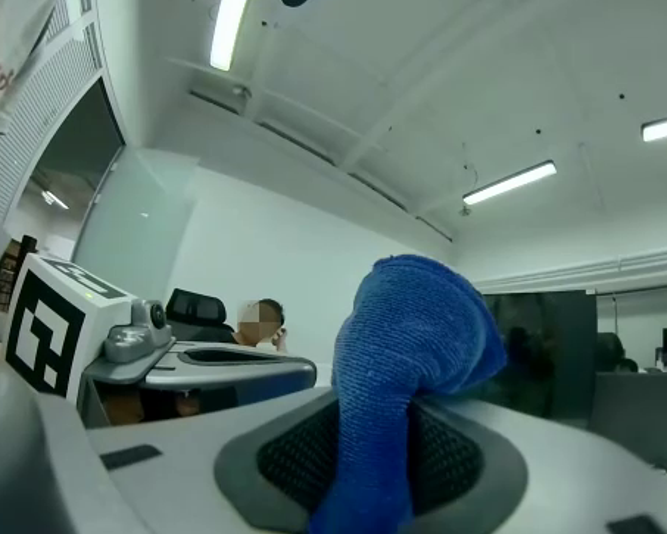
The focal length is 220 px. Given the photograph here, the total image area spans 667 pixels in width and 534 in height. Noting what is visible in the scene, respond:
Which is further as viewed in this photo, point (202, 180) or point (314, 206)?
point (314, 206)

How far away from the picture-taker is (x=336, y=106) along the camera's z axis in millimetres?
2377

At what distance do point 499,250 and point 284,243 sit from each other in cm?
328.0

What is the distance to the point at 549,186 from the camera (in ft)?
6.874

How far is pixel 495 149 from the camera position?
2107 millimetres

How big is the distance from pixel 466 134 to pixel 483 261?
2.138 m

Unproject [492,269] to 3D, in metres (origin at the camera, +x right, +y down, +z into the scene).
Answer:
(2.585, 0.026, 3.069)

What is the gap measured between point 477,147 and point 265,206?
8.719ft

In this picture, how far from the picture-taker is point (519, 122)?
167.0cm

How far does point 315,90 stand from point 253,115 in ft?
2.873

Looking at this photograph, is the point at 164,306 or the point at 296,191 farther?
the point at 296,191

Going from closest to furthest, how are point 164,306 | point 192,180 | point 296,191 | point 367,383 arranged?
point 367,383 < point 164,306 < point 192,180 < point 296,191

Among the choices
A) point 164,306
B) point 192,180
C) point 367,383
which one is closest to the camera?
point 367,383

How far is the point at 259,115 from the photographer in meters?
2.704

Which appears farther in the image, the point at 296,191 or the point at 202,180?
the point at 296,191

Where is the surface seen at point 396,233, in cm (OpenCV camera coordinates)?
(98.8, -54.4, 338.7)

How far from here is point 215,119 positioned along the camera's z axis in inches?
98.57

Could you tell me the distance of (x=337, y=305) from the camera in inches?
104.13

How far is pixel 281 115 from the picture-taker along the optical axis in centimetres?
271.9

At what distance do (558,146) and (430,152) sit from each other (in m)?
1.612

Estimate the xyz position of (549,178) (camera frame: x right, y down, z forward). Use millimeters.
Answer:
(2807, -1246, 2020)

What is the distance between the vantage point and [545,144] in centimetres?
170.3

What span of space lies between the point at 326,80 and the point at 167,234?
2.285 metres
